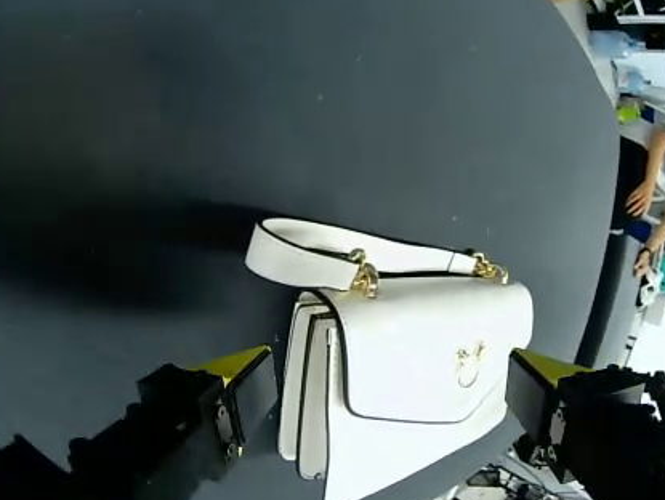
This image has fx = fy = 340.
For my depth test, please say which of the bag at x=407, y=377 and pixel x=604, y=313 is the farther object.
Pixel x=604, y=313 is further.

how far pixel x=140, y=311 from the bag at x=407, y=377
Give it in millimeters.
Best guess: 140 mm.

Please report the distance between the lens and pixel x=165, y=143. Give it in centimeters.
Roughly 13.5 cm from the viewpoint.

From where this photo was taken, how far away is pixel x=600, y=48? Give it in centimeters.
Looks like 199.5 cm.

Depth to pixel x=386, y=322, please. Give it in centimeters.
Pixel x=386, y=322 sits about 16.0 cm away.

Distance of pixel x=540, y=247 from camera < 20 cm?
no

